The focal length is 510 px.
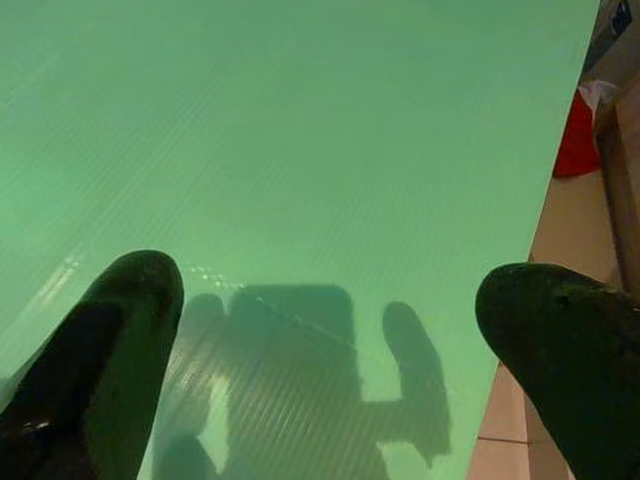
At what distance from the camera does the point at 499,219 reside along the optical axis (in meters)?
0.256

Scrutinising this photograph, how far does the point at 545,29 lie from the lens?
0.335 metres

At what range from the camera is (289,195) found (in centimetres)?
23.7

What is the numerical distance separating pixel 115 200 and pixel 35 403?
172 millimetres

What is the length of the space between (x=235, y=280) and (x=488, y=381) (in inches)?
4.54

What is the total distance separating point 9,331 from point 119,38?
0.162 m

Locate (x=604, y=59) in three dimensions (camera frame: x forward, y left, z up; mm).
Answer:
(928, -505, 321)

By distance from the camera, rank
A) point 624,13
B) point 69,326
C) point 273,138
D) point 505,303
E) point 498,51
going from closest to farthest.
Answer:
1. point 69,326
2. point 505,303
3. point 273,138
4. point 498,51
5. point 624,13

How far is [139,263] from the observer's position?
95 mm

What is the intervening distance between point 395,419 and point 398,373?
0.019m

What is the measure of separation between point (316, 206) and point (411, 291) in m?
0.058

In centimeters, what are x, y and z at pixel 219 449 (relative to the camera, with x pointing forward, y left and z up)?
(18.3, 3.7, -7.7)

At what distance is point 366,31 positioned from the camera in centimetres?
30.1

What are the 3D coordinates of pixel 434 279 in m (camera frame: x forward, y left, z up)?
(0.233, -0.052, -0.018)

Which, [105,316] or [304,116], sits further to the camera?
[304,116]

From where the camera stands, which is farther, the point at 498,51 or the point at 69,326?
the point at 498,51

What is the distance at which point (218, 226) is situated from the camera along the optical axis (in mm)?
222

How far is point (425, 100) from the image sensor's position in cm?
28.4

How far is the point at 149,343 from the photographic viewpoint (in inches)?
3.23

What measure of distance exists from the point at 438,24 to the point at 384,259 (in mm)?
171

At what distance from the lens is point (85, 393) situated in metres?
0.061

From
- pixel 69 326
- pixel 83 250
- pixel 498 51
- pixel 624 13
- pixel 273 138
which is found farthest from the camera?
pixel 624 13

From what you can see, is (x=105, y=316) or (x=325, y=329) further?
(x=325, y=329)
